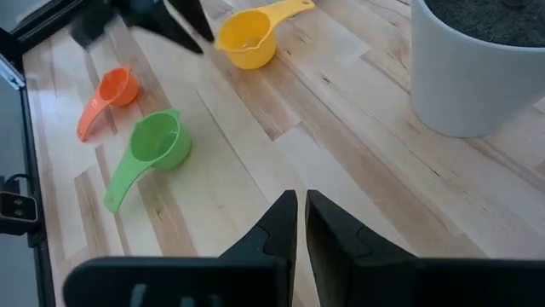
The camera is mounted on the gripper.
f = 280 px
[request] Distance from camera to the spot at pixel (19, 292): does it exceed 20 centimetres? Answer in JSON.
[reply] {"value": true}
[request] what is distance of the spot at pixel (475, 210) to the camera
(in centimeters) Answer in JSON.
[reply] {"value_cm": 24.8}
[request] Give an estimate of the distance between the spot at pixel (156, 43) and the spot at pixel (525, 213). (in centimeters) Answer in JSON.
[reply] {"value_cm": 55.7}
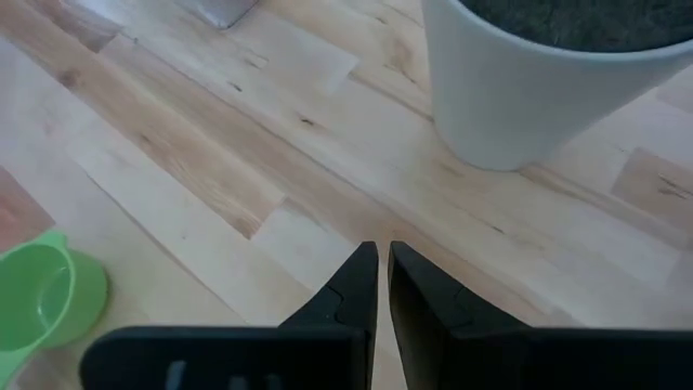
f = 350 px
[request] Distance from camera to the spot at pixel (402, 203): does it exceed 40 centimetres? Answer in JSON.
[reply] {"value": false}
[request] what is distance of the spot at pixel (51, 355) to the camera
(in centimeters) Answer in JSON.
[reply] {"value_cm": 25.2}
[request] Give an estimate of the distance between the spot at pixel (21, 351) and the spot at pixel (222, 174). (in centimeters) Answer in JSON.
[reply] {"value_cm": 16.6}
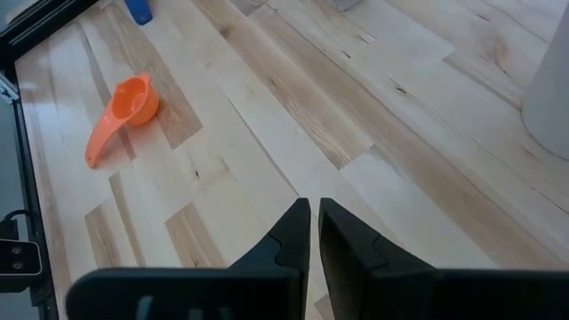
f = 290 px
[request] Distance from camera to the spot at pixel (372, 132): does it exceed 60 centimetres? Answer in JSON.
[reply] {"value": false}
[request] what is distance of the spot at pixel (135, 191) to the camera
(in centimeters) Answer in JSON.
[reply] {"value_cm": 33.7}
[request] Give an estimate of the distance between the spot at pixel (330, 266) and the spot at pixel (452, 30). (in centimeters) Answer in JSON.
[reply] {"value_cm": 31.7}
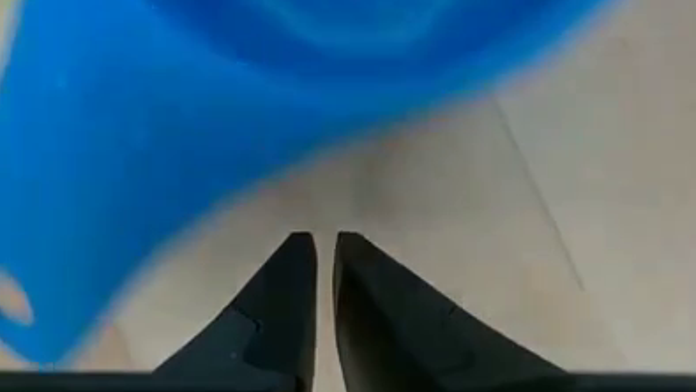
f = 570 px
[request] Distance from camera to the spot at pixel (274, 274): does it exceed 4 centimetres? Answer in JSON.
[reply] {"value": true}
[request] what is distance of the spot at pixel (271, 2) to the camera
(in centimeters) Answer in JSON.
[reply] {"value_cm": 11.2}
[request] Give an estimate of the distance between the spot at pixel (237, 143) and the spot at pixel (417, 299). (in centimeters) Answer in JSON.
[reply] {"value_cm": 3.2}
